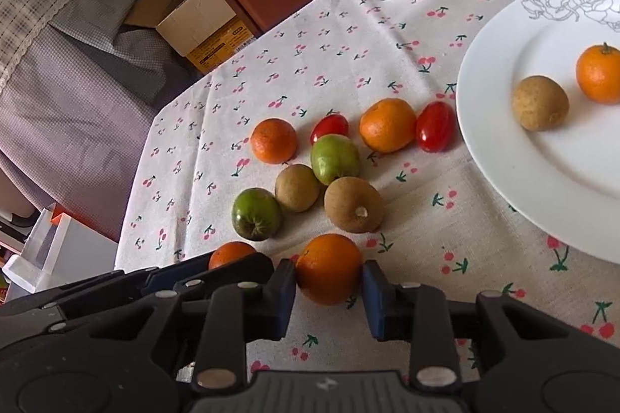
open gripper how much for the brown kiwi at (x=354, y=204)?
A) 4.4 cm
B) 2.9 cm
B
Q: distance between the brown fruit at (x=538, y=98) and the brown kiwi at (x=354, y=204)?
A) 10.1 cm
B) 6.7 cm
A
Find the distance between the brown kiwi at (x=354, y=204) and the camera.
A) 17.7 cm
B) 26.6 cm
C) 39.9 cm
A
